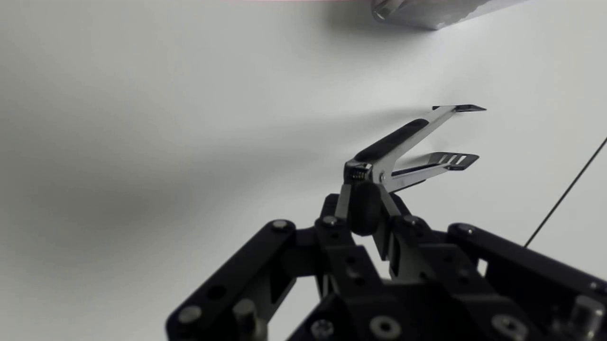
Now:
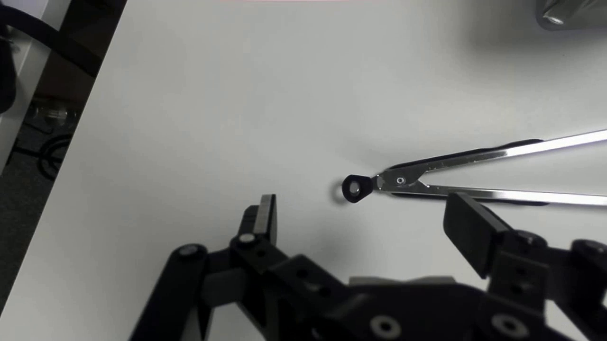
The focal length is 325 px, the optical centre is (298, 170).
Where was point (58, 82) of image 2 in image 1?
out of view
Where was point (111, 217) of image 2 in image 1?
[18, 141]
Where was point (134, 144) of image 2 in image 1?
[37, 74]
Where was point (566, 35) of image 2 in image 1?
[389, 27]
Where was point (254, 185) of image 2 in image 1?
[159, 119]
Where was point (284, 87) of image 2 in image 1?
[184, 37]
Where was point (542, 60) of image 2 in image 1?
[372, 43]
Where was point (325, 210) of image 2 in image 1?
[218, 141]
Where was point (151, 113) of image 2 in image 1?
[52, 46]
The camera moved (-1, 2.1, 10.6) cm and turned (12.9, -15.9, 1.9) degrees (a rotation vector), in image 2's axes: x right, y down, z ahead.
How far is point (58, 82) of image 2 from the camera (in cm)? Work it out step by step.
Same point in image 1: out of view, so can't triangulate
Depth by eye ≈ 41.0 cm
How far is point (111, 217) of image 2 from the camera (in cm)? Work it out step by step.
Same point in image 1: (18, 141)
Lens distortion: small
Corrected for the turn = (18, 141) rotated by (-12.9, 15.9, -1.9) degrees = (147, 220)
Disparity in x = 147 - 111 = 36 px
Pixels from centre = 147 - 298 = -151 px
Depth = (focal length * move right - pixels from centre * move ahead) / disparity = (325 * (-1) - (-151) * 10.6) / 36 = (-325 - (-1600.6)) / 36 = 1275.6 / 36 = 35.4 cm
